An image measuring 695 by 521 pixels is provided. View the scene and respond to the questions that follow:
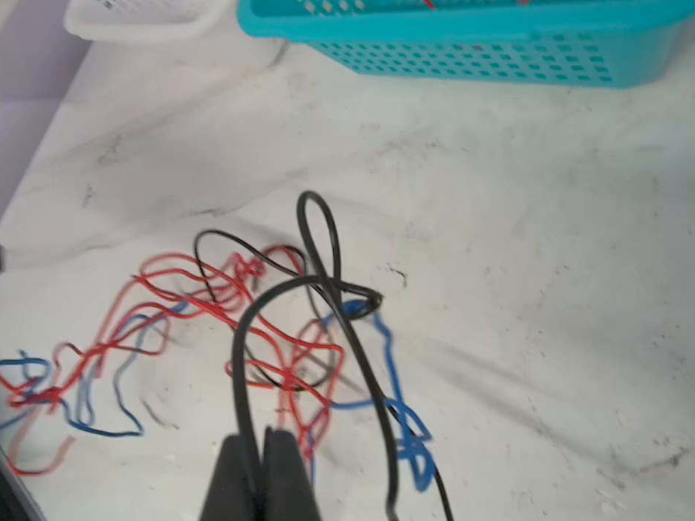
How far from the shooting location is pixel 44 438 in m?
0.428

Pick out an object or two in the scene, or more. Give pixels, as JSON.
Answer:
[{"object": "black cable", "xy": [239, 351]}]

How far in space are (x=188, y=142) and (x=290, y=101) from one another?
0.118 metres

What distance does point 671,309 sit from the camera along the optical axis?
267mm

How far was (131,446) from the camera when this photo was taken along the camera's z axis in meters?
0.382

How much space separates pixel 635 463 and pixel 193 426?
0.256m

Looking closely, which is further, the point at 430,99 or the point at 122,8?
the point at 122,8

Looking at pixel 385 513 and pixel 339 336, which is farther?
pixel 339 336

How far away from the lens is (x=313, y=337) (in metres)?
0.341

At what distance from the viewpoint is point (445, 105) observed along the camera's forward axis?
1.133 feet

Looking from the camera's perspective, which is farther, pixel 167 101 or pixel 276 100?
pixel 167 101

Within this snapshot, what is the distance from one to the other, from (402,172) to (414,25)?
11.8cm

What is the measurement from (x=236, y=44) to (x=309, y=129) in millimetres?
88

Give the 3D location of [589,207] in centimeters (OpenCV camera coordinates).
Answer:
(12.5, -2.9, 29.2)

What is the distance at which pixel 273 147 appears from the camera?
1.330 feet

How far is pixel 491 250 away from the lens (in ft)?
1.009

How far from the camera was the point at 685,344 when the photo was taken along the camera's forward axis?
261 mm

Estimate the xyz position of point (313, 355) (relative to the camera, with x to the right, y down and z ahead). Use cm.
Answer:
(-2.5, 5.5, 33.7)
